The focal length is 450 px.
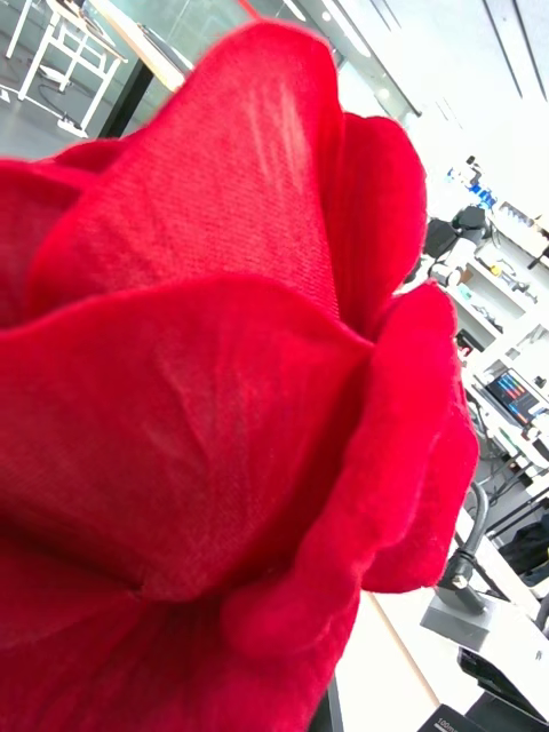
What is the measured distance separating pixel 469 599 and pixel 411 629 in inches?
20.03

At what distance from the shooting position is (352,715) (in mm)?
480

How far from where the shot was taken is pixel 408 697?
0.551m

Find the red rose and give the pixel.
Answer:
(230, 376)

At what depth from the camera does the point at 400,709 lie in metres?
0.528

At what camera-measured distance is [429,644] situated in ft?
2.110

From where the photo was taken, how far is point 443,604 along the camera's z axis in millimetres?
185

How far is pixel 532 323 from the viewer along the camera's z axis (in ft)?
15.463

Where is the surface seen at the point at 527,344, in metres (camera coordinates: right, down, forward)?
(2.745, -0.231, 4.785)

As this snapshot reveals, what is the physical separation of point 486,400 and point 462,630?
3141mm

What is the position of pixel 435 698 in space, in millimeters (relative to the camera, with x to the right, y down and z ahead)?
(211, 430, 574)

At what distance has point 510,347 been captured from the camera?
15.792ft

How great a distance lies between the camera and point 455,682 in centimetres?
61.4
